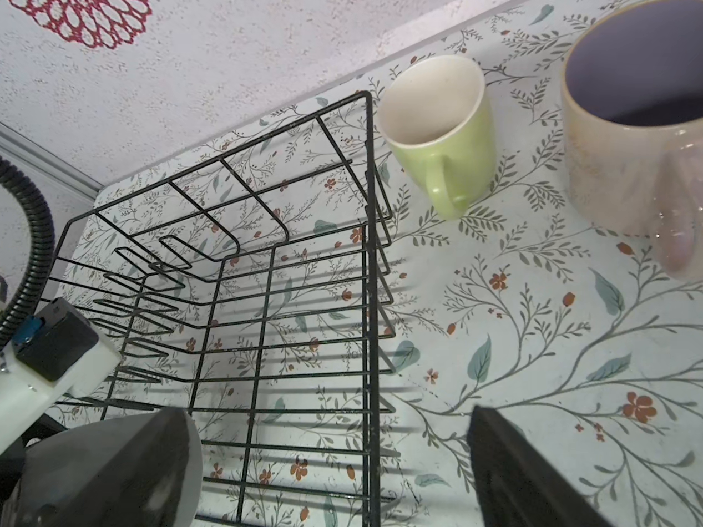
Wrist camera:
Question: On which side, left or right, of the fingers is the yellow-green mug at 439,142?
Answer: Right.

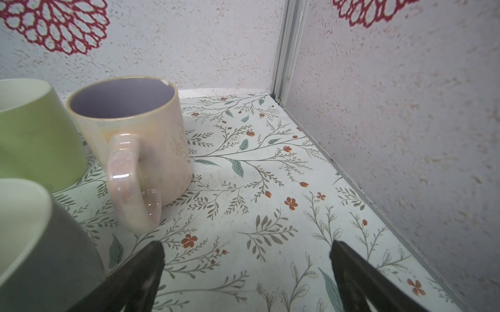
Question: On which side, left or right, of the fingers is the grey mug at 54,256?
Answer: Left.

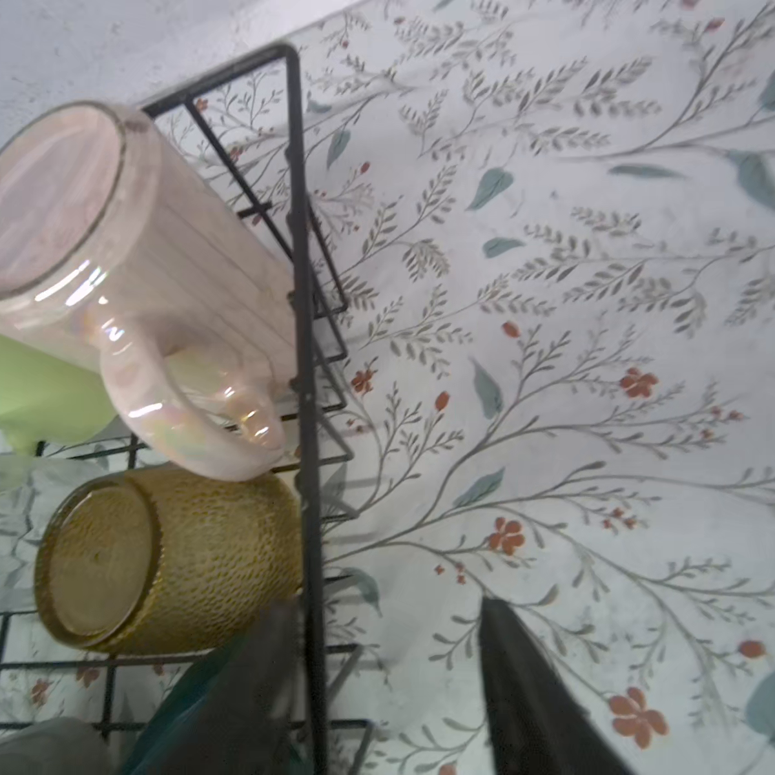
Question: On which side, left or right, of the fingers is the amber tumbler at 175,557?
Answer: Left.

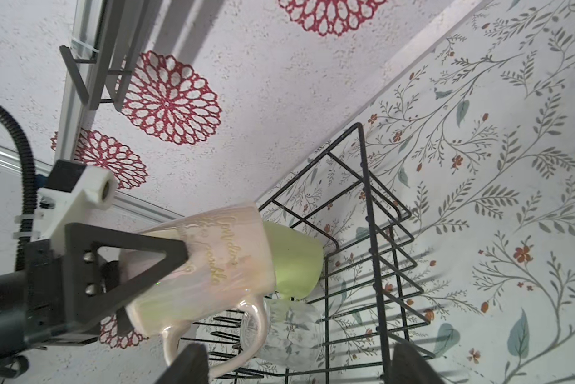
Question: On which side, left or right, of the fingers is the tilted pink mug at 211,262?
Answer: Left.

